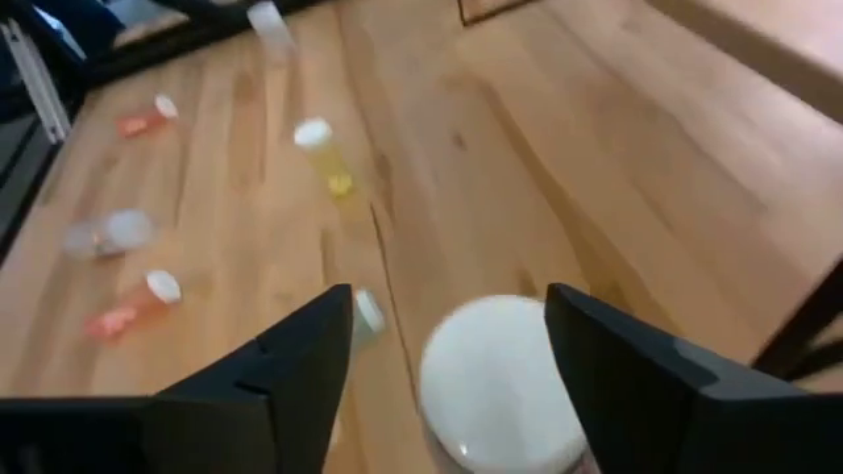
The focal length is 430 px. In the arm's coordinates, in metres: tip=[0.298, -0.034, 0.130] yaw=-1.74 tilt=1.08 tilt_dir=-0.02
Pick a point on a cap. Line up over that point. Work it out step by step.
Cap: pixel (501, 386)
Going straight down, the gripper lands at: (512, 441)
Offset right in the picture: about -0.002 m
Offset up in the picture: about 0.027 m
Picture right, in the arm's axes = (cos(yaw), sin(yaw)) = (cos(-1.74), sin(-1.74)) = (-0.168, -0.986)
Picture up, in the arm's axes = (-sin(yaw), cos(yaw)) = (0.986, -0.168)
Move = offset right * picture right + offset up * picture up = -0.002 * (-0.168, -0.986) + 0.027 * (0.986, -0.168) = (0.027, -0.003) m
New position = tip + move = (0.298, -0.034) + (0.027, -0.003) = (0.325, -0.037) m
Length of the move = sqrt(0.027^2 + (-0.003)^2) = 0.027 m
Lined up to begin with (within 0.02 m)? 0.027 >= 0.02, so no
